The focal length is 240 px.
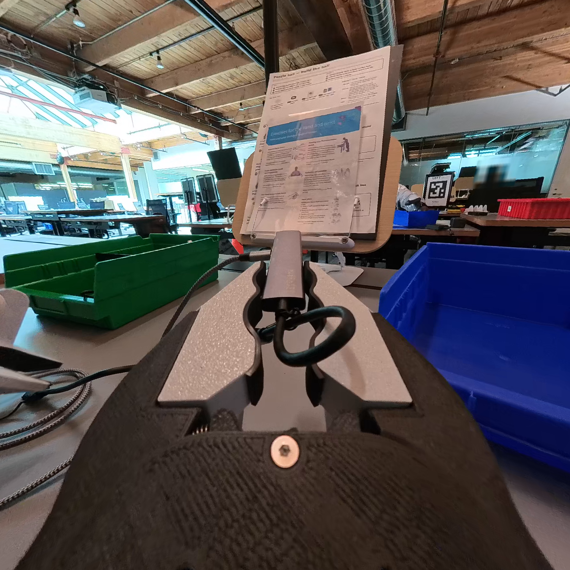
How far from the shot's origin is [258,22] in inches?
140.43

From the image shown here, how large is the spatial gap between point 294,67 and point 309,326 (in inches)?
246.35

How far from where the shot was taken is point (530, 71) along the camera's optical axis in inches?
180.42

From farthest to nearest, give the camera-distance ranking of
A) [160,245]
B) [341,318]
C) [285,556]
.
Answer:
1. [160,245]
2. [341,318]
3. [285,556]

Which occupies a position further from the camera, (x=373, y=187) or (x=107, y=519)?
(x=373, y=187)

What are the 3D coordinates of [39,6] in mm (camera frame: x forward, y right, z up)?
(3214, -3294, 3741)

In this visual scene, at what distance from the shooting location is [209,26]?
11.909ft

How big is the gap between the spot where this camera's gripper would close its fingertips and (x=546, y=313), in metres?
0.403

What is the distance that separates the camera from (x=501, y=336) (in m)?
0.305

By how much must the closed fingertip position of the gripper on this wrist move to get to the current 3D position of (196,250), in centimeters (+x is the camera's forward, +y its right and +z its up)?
(32.8, -17.7, 5.6)

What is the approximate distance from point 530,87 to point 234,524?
7941 millimetres

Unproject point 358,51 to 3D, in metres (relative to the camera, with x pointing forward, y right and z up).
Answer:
(3.397, 1.048, 3.312)

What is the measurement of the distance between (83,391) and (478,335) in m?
0.455

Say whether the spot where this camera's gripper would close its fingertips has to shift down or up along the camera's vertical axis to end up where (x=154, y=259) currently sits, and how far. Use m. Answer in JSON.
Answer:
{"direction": "up", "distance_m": 0.027}

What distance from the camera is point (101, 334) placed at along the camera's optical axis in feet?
1.111

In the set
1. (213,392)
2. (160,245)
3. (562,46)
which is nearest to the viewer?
(213,392)

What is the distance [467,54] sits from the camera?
152.67 inches

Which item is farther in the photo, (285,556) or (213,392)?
(213,392)

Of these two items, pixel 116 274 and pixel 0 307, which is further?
pixel 116 274

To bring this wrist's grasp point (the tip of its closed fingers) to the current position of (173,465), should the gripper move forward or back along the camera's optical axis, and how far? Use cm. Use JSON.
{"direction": "back", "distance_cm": 10.5}

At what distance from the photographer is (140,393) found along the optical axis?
0.211 feet

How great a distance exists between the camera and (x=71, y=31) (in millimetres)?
3694

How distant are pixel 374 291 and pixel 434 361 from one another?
22.2 centimetres

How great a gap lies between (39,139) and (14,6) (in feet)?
7.841

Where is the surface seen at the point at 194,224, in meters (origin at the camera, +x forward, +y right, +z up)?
(2.300, -0.872, 0.584)

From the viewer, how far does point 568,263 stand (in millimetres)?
307

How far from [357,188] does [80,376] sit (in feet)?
1.631
